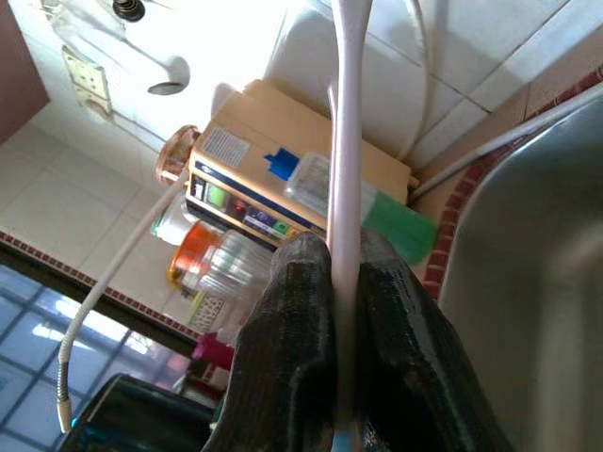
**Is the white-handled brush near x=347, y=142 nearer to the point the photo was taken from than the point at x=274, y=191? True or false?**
true

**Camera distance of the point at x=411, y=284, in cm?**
6.6 cm

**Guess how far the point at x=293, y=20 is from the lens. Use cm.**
43.2 cm

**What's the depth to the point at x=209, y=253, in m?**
0.476 m

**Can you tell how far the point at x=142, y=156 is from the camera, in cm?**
95.0 cm

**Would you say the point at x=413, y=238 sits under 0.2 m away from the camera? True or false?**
false

